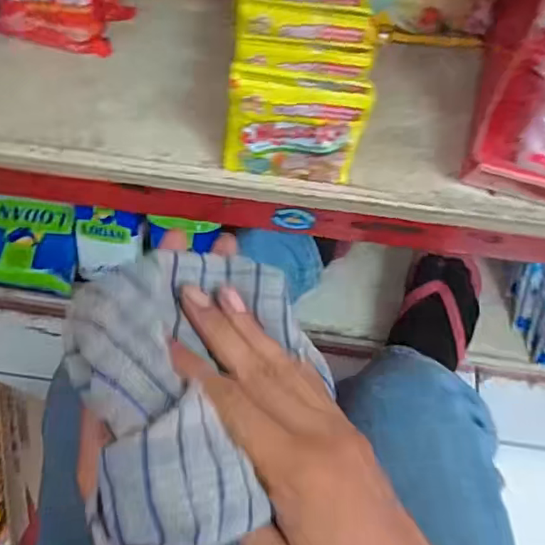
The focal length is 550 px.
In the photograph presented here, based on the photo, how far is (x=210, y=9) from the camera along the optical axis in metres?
0.457

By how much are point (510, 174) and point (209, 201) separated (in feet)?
0.705

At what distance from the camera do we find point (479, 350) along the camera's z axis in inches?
34.37

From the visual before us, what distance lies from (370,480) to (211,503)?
8.8 centimetres

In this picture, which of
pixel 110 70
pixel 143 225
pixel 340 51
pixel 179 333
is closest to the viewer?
pixel 179 333

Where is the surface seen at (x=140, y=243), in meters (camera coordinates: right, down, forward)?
(-0.183, -0.037, 0.727)

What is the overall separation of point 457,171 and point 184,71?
0.725ft

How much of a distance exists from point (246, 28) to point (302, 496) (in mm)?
291

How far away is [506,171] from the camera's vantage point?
1.301 feet

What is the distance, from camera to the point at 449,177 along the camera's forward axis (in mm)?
416

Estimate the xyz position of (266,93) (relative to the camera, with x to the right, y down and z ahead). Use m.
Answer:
(-0.006, -0.110, 0.345)

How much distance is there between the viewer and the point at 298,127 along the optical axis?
0.363 metres

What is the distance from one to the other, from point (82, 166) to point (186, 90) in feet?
0.336

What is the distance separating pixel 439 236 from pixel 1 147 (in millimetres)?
348

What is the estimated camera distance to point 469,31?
0.443 metres

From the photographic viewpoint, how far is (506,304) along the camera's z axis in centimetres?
83.8

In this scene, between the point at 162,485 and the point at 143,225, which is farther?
the point at 143,225

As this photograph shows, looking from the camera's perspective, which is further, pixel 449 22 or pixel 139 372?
pixel 449 22

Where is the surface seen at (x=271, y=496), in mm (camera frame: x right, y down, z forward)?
(-2, 102, 242)

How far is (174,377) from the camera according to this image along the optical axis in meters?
0.228

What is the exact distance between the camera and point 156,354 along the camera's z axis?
0.233m

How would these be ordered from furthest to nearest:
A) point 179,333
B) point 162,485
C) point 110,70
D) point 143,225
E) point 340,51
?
point 143,225
point 110,70
point 340,51
point 179,333
point 162,485

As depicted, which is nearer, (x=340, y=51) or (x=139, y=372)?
(x=139, y=372)
